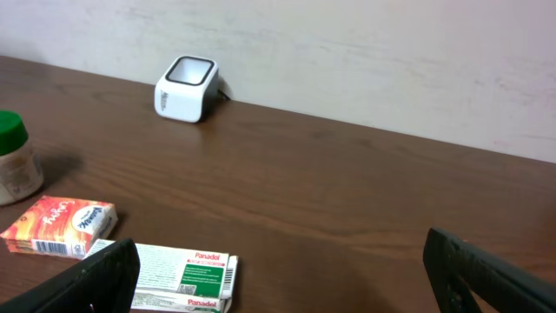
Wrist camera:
The Panadol box at (177, 269) is located 17.8 cm from the end effector's fingertips.
